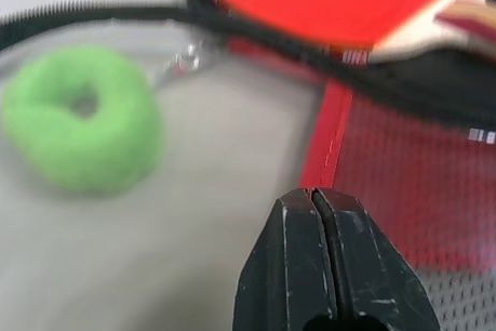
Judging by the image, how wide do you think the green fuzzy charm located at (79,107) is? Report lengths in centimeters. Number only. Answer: 6.0
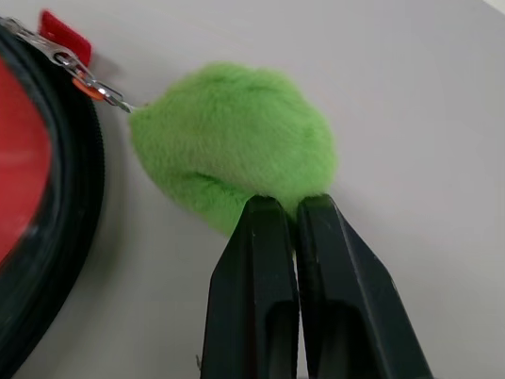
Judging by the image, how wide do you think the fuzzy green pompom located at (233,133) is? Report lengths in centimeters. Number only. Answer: 4.6
